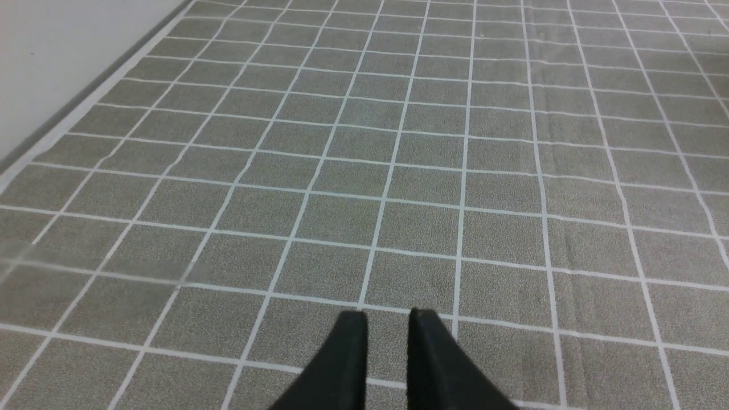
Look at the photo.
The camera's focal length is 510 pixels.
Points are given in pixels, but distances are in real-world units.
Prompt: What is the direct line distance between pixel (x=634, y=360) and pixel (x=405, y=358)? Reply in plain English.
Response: 10.7 cm or so.

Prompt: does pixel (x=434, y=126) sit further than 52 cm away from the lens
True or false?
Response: false

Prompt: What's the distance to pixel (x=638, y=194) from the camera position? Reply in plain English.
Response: Its depth is about 32.8 cm.

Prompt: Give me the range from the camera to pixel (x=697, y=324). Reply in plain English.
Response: The depth is 25.6 cm.

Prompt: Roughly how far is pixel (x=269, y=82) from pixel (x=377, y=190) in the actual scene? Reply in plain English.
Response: Around 17.0 cm.

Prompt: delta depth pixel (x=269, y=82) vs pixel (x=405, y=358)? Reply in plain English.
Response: 19.6 cm behind.

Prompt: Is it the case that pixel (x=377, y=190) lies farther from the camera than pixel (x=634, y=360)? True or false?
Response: true

